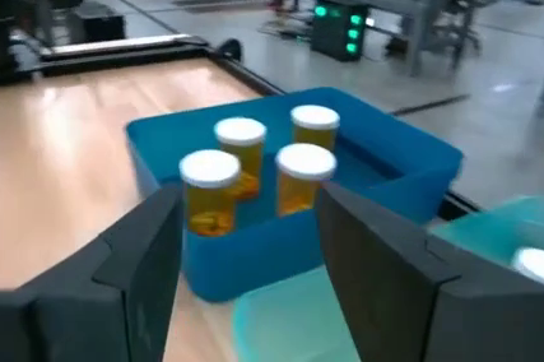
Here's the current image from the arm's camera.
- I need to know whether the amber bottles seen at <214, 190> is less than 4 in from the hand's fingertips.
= No
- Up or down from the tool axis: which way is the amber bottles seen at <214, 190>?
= Down
